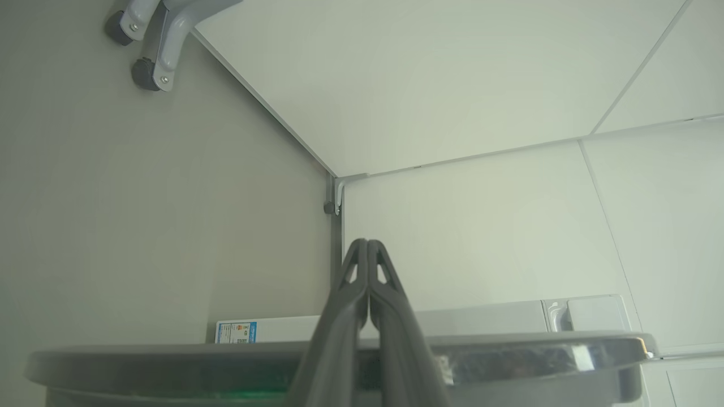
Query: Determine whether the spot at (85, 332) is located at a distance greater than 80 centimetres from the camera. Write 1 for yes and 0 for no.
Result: 0
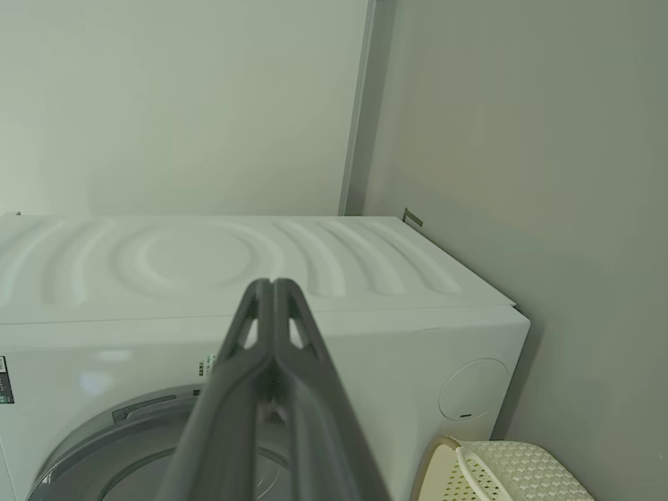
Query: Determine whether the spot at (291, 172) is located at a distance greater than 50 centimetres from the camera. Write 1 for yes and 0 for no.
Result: 1
